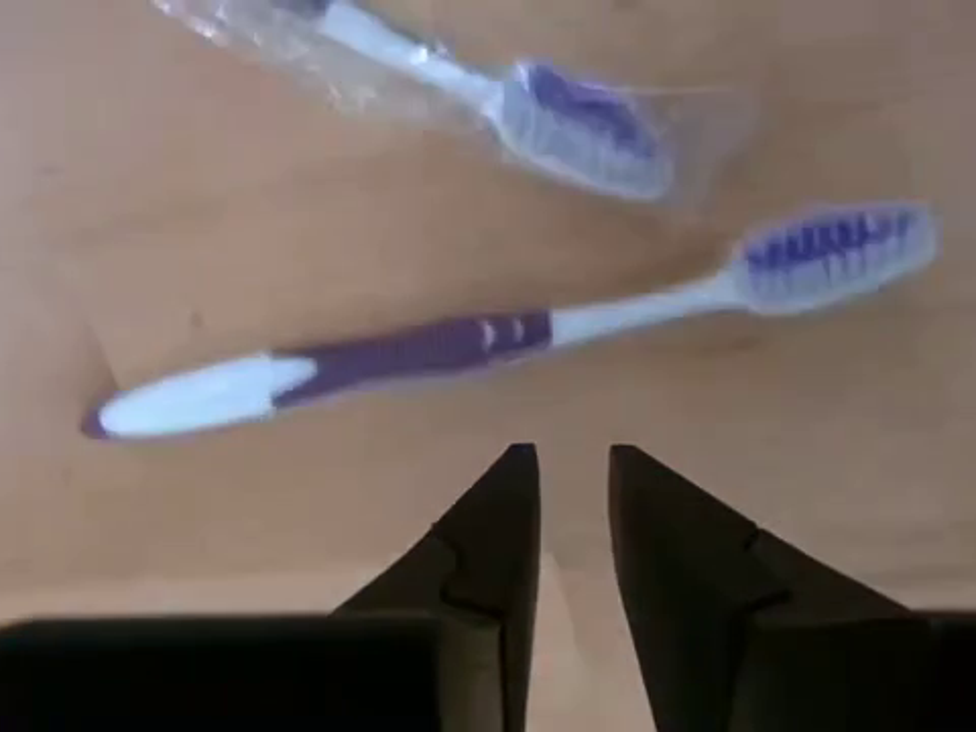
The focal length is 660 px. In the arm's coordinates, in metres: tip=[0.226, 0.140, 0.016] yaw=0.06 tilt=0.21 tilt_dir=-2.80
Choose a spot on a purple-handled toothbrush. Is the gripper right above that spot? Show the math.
Purple-handled toothbrush: pixel (478, 348)
Going straight down, the gripper lands at: (597, 398)
Offset right in the image: about -0.023 m
Offset up in the image: about 0.009 m
Image right, in the arm's axes = (cos(yaw), sin(yaw)) = (cos(0.06), sin(0.06)) = (0.998, 0.060)
Image up, in the arm's axes = (-sin(yaw), cos(yaw)) = (-0.060, 0.998)
Move = offset right * image right + offset up * image up = -0.023 * (0.998, 0.060) + 0.009 * (-0.060, 0.998) = (-0.023, 0.008) m
New position = tip + move = (0.226, 0.140) + (-0.023, 0.008) = (0.203, 0.148) m
Length of the move = sqrt((-0.023)^2 + 0.008^2) = 0.024 m
Lined up (within 0.02 m)? 0.024 >= 0.02, so no
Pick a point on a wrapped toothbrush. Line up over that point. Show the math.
Wrapped toothbrush: pixel (478, 82)
Going straight down, the gripper lands at: (597, 398)
Offset right in the image: about -0.024 m
Offset up in the image: about 0.059 m
Image right, in the arm's axes = (cos(yaw), sin(yaw)) = (cos(0.06), sin(0.06)) = (0.998, 0.060)
Image up, in the arm's axes = (-sin(yaw), cos(yaw)) = (-0.060, 0.998)
Move = offset right * image right + offset up * image up = -0.024 * (0.998, 0.060) + 0.059 * (-0.060, 0.998) = (-0.027, 0.057) m
New position = tip + move = (0.226, 0.140) + (-0.027, 0.057) = (0.199, 0.197) m
Length of the move = sqrt((-0.027)^2 + 0.057^2) = 0.063 m
Lined up before the move (within 0.02 m)? 0.063 >= 0.02, so no
